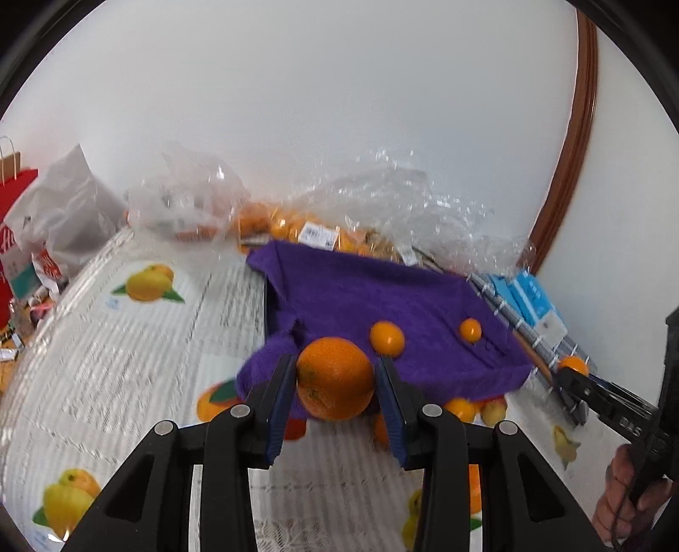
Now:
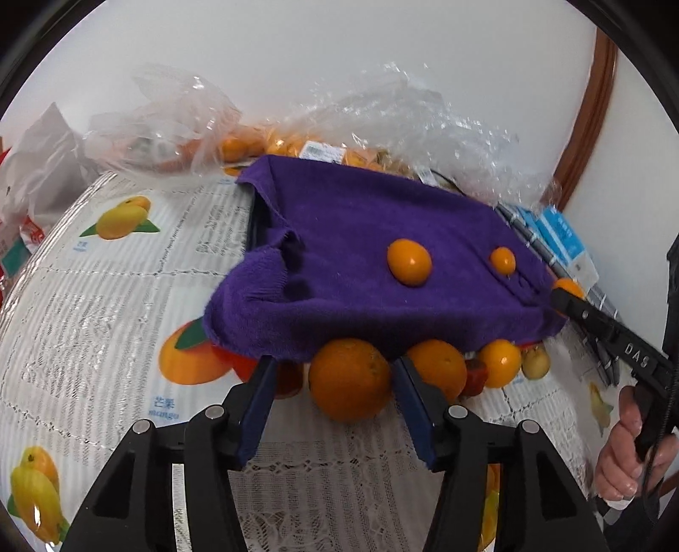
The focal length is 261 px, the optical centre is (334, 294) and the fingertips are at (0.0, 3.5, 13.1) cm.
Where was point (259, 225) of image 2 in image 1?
[270, 308]
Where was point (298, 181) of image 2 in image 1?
[299, 266]
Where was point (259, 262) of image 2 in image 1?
[279, 347]
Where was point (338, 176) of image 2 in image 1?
[331, 261]
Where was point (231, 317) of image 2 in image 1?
[258, 382]
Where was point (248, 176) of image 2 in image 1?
[259, 262]
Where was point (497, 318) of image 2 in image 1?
[459, 382]
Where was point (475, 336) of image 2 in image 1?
[438, 397]
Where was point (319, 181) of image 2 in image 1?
[316, 265]
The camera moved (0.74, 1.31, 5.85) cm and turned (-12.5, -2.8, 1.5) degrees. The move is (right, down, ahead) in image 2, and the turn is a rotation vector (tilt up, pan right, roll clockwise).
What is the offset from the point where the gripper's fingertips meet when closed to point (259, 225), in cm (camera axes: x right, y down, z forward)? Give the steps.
In image 1: (270, 308)
Lens distortion: too large to triangulate
Depth: about 17.4 cm
Right of the camera: about -5.3 cm
Down from the camera: about -4.9 cm
From the fingertips = (right, down, depth) - fingertips = (-5.3, -4.9, 17.4) - (0.0, 3.5, 13.1) = (-5.3, -8.4, 4.3) cm
Would the fingertips close on that exact spot? no
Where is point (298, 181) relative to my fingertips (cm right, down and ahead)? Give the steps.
In image 1: (299, 266)
Lens distortion: too large to triangulate
Depth: about 25.2 cm
Right of the camera: about -3.7 cm
Down from the camera: about -11.8 cm
From the fingertips = (right, down, depth) - fingertips = (-3.7, -11.8, 25.2) - (0.0, 3.5, 13.1) = (-3.7, -15.3, 12.1) cm
Would the fingertips close on that exact spot? no
